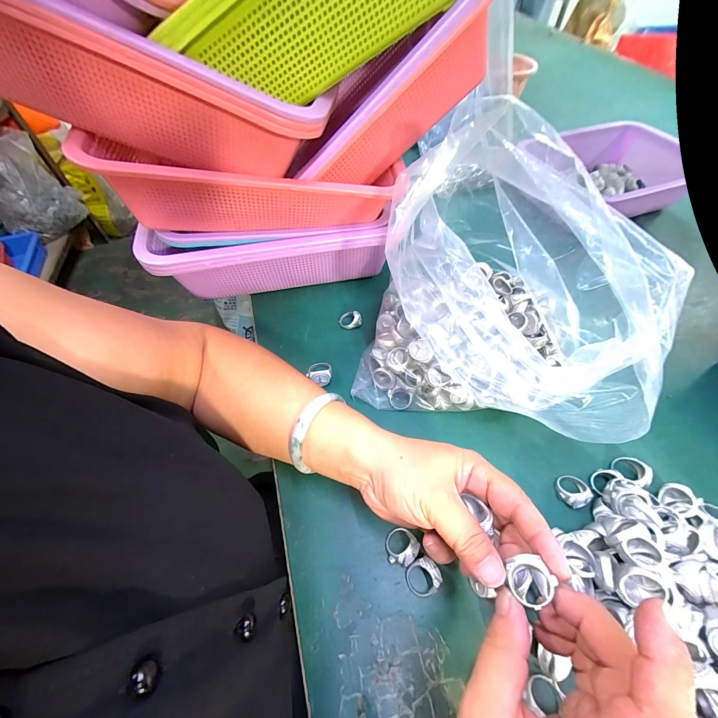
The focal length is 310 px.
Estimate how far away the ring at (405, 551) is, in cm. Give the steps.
Opposite edges: (403, 527), (403, 567)
Physical size ≈ 3.1 cm
Size in pixels = 567 - 527 = 40 px
Distance from the camera = focal length × physical size / size in pixels = 310 × 3.1 / 40 = 24.0 cm
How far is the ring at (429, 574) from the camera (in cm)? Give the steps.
Opposite edges: (414, 560), (435, 593)
Physical size ≈ 3.0 cm
Size in pixels = √((435 - 414)² + (593 - 560)²) = 39 px
Distance from the camera = focal length × physical size / size in pixels = 310 × 3.0 / 39 = 23.8 cm
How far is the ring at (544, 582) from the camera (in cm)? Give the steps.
Opposite edges: (533, 554), (533, 610)
Physical size ≈ 3.1 cm
Size in pixels = 610 - 554 = 56 px
Distance from the camera = focal length × physical size / size in pixels = 310 × 3.1 / 56 = 17.2 cm
